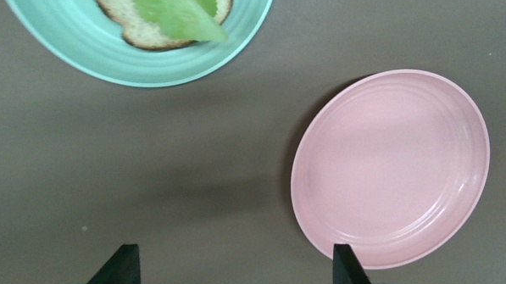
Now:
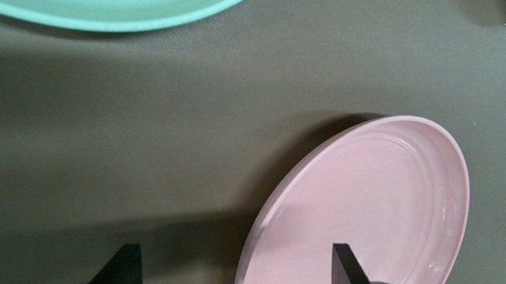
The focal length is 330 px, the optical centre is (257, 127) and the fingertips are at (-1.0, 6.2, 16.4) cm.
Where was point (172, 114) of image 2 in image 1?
[234, 110]
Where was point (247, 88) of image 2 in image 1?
[274, 84]
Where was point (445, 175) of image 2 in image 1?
[456, 104]
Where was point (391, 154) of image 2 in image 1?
[398, 98]
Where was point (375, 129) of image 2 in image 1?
[370, 84]
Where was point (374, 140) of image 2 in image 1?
[376, 92]
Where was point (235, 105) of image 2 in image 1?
[268, 97]
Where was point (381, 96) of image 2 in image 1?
[379, 57]
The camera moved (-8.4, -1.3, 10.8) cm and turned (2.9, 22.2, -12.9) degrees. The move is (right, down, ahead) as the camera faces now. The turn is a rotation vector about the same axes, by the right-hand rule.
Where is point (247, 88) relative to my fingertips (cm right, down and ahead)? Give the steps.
Match in image 1: (274, 84)
Lens distortion: small
With the camera's turn undone = (274, 84) rotated by (-2.9, -22.2, 12.9) degrees = (151, 89)
Parallax in x = 151 − 247 = -96 px
Pixels from centre = 151 − 257 = -106 px
Depth = (focal length × move right − pixels from centre × move ahead) / parallax = (330 × (-8.4) − (-106) × 10.8) / (-96) = (-2772 − (-1144.8)) / (-96) = -1627.2 / (-96) = 16.9 cm
Right of the camera = (x − centre x) × depth / focal length = (247 − 257) × 16.9 / 330 = -0.5 cm
Down from the camera = (y − centre y) × depth / focal length = (88 − 127) × 16.9 / 330 = -2.0 cm
From the fingertips = (right, down, depth) − fingertips = (-0.5, -2.0, 16.9) − (-1.0, 6.2, 16.4) = (0.5, -8.2, 0.5) cm
Between the fingers? no
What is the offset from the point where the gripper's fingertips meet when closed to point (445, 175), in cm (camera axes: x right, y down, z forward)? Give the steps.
Match in image 1: (456, 104)
Lens distortion: small
With the camera's turn undone = (456, 104) rotated by (-2.9, -22.2, 12.9) degrees = (308, 149)
Parallax in x = 308 − 445 = -137 px
Pixels from centre = 308 − 257 = 51 px
Depth = (focal length × move right − pixels from centre × move ahead) / parallax = (330 × (-8.4) − 51 × 10.8) / (-137) = (-2772 − 550.8) / (-137) = -3322.8 / (-137) = 24.3 cm
Right of the camera = (x − centre x) × depth / focal length = (445 − 257) × 24.3 / 330 = 13.8 cm
Down from the camera = (y − centre y) × depth / focal length = (175 − 127) × 24.3 / 330 = 3.5 cm
From the fingertips = (right, down, depth) − fingertips = (13.8, 3.5, 24.3) − (-1.0, 6.2, 16.4) = (14.8, -2.7, 7.9) cm
Between the fingers? no
